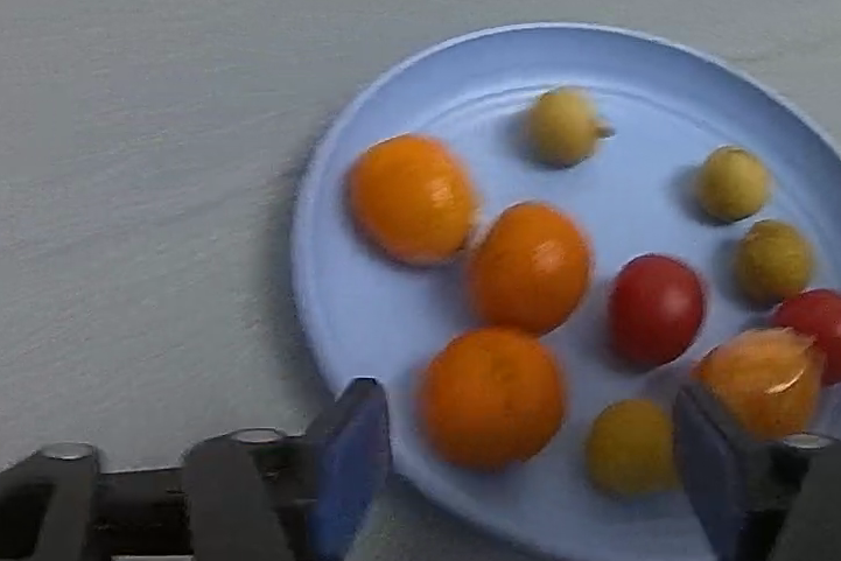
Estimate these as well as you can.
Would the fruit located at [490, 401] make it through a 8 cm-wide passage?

yes

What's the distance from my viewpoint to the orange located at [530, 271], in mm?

241 mm

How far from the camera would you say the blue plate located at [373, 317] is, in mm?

249 mm

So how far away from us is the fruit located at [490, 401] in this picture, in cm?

21.8 cm

